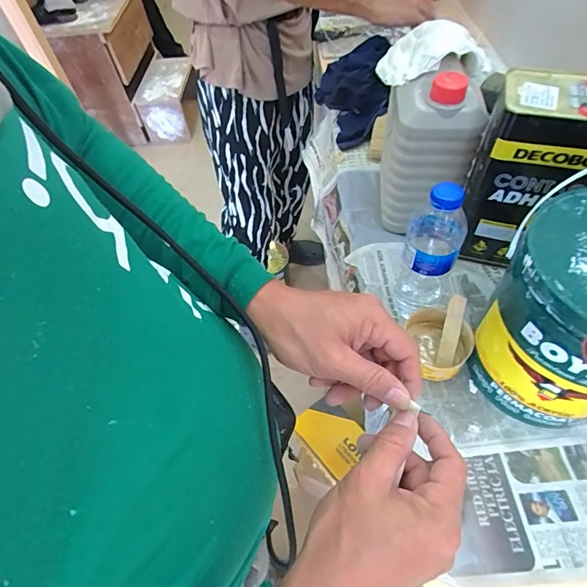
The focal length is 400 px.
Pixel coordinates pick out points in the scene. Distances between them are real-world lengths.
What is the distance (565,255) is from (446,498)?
0.23 metres

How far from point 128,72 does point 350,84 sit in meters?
1.51

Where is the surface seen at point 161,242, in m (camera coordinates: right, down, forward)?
(-0.101, -0.039, 0.308)

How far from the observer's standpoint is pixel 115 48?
5.785 ft

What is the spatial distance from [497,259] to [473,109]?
215 millimetres

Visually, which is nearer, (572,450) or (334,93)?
(572,450)

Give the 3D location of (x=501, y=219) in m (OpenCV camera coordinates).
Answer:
(0.264, -0.094, 0.508)

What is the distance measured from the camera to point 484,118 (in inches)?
18.29

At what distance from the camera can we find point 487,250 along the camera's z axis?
562 mm

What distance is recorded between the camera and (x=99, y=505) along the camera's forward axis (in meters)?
0.18

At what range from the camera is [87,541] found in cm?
17.9

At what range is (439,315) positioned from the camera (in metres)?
0.52

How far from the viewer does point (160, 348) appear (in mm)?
232

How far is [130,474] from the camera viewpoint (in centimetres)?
19.9

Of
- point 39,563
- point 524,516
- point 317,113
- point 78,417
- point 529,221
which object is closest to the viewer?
point 39,563

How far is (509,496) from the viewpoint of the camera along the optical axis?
42.4cm

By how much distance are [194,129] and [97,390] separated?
2151 millimetres

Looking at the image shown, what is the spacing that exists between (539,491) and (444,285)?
0.896ft

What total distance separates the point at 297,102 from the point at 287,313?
88.5 cm

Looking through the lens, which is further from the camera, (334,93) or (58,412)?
(334,93)

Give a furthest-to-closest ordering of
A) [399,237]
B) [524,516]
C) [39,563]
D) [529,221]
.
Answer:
[399,237]
[524,516]
[529,221]
[39,563]

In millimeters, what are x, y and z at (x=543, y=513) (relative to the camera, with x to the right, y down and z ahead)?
(257, 226, 412)

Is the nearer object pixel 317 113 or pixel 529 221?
pixel 529 221
